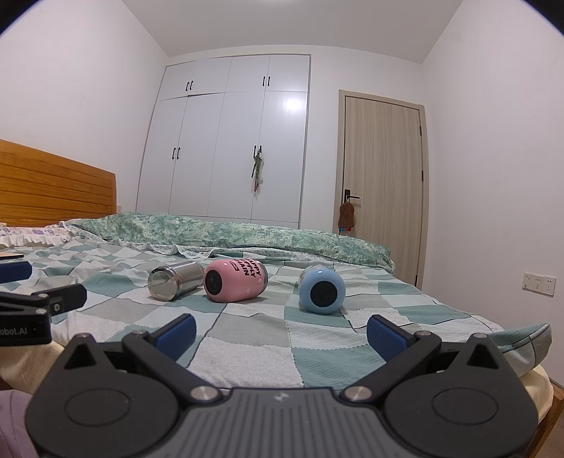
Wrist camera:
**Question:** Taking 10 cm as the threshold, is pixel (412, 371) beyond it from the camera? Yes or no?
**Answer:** no

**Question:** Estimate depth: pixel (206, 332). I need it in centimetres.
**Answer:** about 29.9 cm

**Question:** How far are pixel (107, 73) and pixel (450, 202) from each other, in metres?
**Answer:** about 3.252 m

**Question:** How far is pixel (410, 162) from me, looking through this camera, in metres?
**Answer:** about 2.216 m

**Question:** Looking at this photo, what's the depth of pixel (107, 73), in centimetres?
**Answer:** about 152.6 cm

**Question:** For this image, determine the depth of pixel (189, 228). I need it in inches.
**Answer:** about 52.1 in

